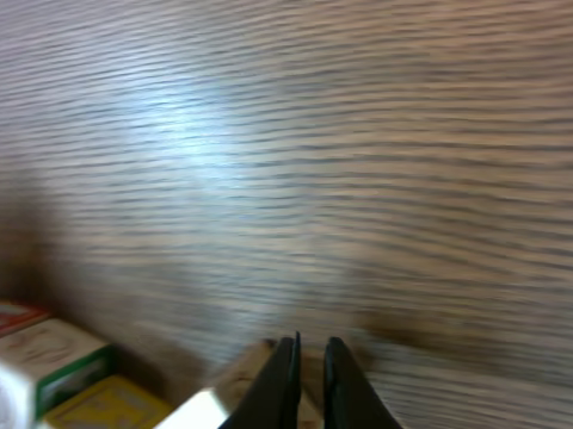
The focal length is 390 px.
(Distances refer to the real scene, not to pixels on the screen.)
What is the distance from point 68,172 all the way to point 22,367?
68 mm

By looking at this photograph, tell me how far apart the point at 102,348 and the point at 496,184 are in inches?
5.56

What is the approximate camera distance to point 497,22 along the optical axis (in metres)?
0.09

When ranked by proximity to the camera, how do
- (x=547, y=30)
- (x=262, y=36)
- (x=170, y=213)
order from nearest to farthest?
(x=547, y=30) < (x=262, y=36) < (x=170, y=213)

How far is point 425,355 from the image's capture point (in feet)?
0.33

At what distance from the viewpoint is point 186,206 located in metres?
0.13

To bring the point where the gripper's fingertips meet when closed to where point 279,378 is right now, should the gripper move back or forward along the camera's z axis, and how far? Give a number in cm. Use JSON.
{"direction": "back", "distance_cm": 2.4}

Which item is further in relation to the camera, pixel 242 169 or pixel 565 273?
pixel 242 169

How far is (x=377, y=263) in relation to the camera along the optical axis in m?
0.10

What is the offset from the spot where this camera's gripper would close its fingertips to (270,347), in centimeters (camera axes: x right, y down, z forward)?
(-1.1, 0.6, 2.5)

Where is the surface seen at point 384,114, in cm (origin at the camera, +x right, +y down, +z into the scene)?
(2.5, -2.5, 9.7)

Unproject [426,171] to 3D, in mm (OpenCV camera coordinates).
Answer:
(35, -11, 95)

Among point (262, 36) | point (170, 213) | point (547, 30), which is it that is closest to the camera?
point (547, 30)

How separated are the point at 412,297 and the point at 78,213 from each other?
0.402ft

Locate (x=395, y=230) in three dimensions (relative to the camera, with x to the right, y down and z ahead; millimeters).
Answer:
(29, 4, 100)

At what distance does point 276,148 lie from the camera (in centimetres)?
11.1

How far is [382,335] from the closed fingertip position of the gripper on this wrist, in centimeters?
2.2

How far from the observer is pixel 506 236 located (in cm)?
8.8

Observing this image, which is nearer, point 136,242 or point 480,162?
point 480,162

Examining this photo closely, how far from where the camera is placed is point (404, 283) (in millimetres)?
100

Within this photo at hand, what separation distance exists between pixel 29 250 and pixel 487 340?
170 millimetres

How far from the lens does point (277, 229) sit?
0.374ft

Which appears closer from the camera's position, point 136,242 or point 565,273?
point 565,273

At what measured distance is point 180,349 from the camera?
0.443 ft

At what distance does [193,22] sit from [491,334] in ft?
0.40

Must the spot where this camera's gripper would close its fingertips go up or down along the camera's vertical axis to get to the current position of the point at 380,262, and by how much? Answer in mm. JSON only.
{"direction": "up", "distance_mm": 22}

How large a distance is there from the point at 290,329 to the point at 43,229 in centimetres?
10.9
